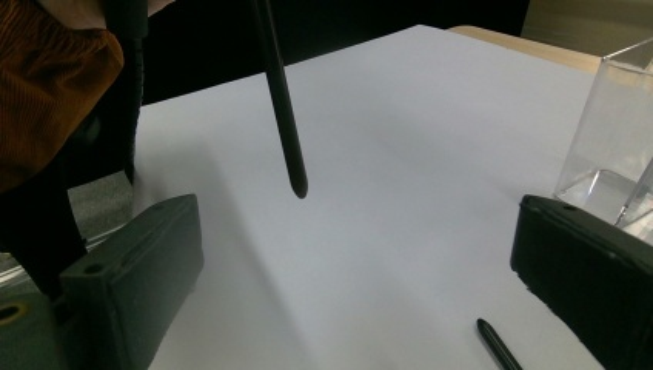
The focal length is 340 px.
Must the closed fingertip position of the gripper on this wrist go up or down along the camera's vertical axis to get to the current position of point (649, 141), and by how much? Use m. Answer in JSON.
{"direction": "up", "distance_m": 0.029}

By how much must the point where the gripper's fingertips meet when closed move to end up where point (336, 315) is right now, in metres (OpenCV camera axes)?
(-0.003, 0.071, 0.084)

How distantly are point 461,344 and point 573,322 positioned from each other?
0.372ft

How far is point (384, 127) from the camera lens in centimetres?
35.0

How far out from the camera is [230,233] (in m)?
0.262

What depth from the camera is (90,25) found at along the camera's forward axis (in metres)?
0.212

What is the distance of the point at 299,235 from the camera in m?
0.251

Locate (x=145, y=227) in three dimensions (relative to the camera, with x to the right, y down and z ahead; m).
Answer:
(-0.034, 0.008, 0.063)

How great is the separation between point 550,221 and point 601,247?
13 mm

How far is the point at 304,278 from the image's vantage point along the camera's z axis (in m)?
0.220

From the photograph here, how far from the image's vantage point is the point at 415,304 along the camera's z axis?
195mm

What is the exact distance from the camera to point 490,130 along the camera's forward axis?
1.041ft

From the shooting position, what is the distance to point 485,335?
0.172 metres

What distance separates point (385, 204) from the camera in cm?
26.2

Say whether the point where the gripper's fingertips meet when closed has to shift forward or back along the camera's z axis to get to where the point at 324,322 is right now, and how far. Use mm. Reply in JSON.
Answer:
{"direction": "forward", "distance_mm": 82}

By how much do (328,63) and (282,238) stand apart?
34.8 centimetres

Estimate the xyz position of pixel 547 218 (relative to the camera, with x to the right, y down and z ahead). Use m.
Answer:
(0.053, 0.008, 0.080)

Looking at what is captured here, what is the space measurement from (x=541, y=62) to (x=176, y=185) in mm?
447

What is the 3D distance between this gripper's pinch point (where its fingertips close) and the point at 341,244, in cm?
13.1

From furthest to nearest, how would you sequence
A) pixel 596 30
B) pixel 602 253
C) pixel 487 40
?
pixel 596 30 > pixel 487 40 > pixel 602 253

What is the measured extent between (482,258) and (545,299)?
0.453 feet

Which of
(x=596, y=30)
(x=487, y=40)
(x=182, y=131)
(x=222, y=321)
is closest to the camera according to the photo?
(x=222, y=321)

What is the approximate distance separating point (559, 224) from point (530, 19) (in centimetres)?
176.9

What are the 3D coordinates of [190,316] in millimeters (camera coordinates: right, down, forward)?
(-86, 84, 210)

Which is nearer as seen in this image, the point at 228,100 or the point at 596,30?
the point at 228,100

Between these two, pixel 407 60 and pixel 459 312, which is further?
pixel 407 60
